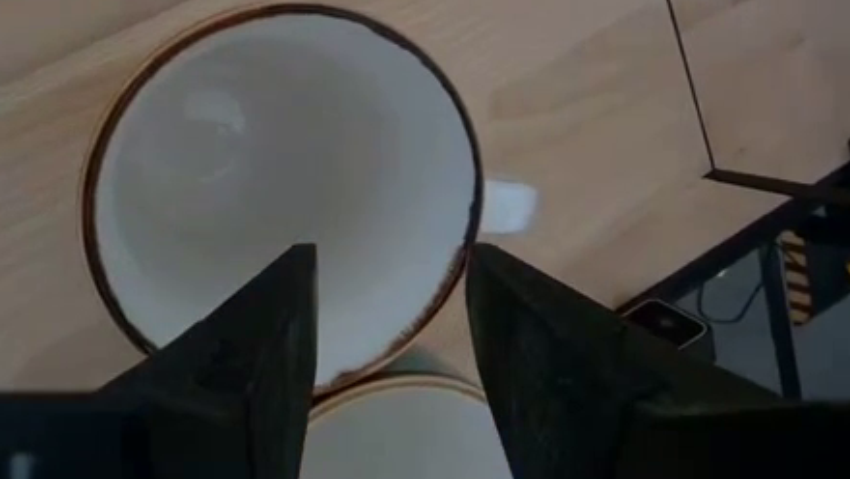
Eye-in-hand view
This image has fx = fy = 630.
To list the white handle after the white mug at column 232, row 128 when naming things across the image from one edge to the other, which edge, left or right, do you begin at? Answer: Left
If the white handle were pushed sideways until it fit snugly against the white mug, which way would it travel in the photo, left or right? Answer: Left
